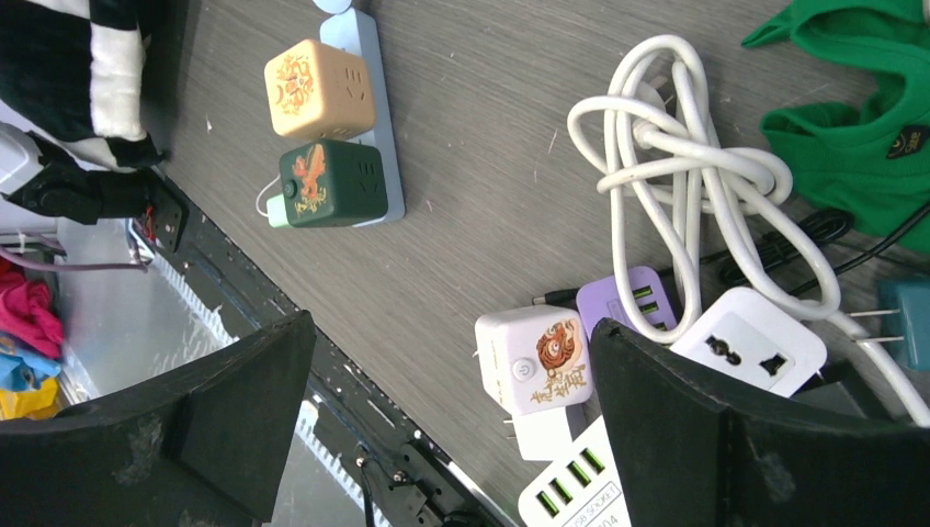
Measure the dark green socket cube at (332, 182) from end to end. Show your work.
True size ≈ 7.4 cm
Endpoints: (283, 189), (383, 176)
Size in pixels = √((383 - 283)² + (189 - 176)²) = 101 px
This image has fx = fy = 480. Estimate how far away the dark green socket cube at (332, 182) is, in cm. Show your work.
Depth = focal length × true size / size in pixels = 480 × 7.4 / 101 = 35.2 cm
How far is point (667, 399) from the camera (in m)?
0.092
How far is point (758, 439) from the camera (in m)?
0.063
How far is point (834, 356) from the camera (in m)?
0.249
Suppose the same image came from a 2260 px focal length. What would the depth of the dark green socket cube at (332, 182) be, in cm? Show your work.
Depth = focal length × true size / size in pixels = 2260 × 7.4 / 101 = 165.6 cm
